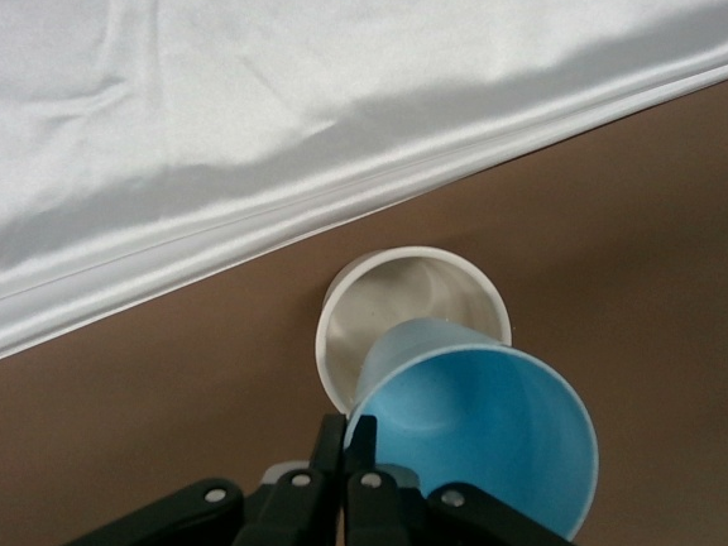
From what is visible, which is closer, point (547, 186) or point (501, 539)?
point (501, 539)

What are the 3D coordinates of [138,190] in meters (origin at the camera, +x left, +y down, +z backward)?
(0.132, -0.048, -0.289)

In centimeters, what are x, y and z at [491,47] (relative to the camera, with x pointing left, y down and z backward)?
(-8.0, -14.2, -30.4)

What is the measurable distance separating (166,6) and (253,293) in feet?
0.574

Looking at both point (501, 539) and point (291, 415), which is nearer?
point (501, 539)

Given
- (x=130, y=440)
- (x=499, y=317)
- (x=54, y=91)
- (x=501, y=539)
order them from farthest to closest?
(x=130, y=440) > (x=54, y=91) > (x=499, y=317) > (x=501, y=539)

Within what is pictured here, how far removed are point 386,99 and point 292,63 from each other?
60 millimetres

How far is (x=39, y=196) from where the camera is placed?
28.5cm

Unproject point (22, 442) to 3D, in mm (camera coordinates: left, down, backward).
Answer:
(207, 103, -301)

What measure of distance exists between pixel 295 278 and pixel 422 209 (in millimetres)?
91

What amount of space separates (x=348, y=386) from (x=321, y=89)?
17.6 centimetres

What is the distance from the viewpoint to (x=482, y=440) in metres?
0.203

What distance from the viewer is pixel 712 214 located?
330 mm

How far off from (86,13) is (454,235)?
251 mm

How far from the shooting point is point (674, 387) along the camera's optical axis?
0.338 metres

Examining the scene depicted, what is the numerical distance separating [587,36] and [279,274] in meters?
0.250

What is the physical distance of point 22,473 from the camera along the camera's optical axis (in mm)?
302

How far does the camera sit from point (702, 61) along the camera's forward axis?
0.320 meters

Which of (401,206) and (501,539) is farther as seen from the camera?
(401,206)

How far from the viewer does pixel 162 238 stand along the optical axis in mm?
291

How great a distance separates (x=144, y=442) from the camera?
308 millimetres

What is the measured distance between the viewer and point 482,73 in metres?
0.305

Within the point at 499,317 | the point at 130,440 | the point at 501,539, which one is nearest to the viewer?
the point at 501,539
